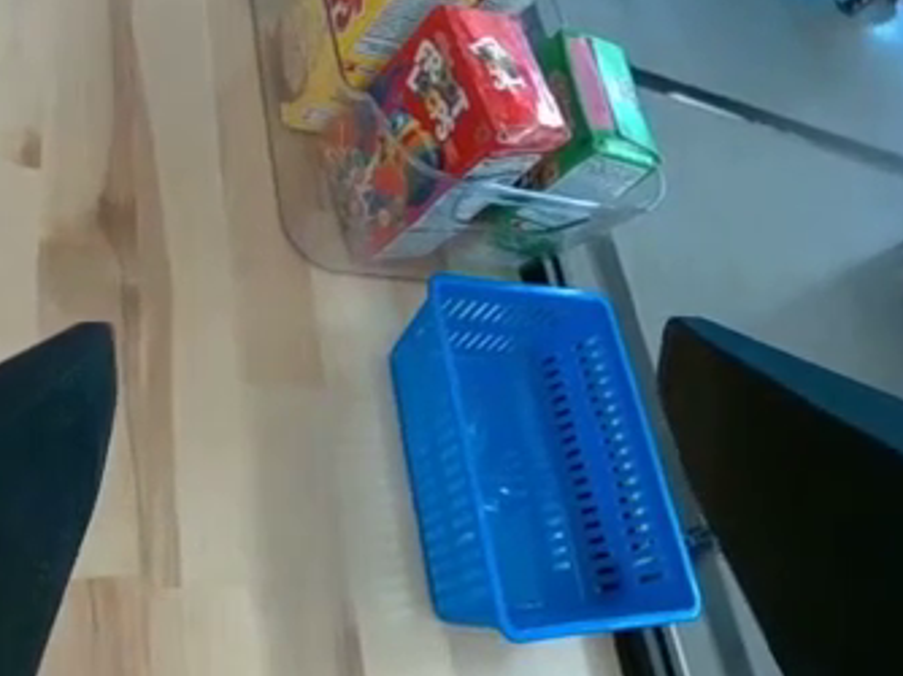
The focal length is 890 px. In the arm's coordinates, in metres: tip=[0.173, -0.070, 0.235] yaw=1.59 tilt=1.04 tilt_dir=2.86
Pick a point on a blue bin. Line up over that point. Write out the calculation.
Blue bin: at (533, 452)
Going straight down, the gripper lands at: (24, 654)
Offset right in the image: about 0.234 m
Offset up in the image: about 0.110 m
Image right, in the arm's axes = (cos(yaw), sin(yaw)) = (cos(1.59), sin(1.59)) = (-0.019, 1.000)
Image up, in the arm's axes = (-sin(yaw), cos(yaw)) = (-1.000, -0.019)
Move = offset right * image right + offset up * image up = 0.234 * (-0.019, 1.000) + 0.110 * (-1.000, -0.019) = (-0.114, 0.232) m
Target = tip + move = (0.173, -0.070) + (-0.114, 0.232) = (0.059, 0.162) m
Distance to move = sqrt((-0.114)^2 + 0.232^2) = 0.258 m
Already lined up (within 0.02 m)? 0.258 >= 0.02, so no
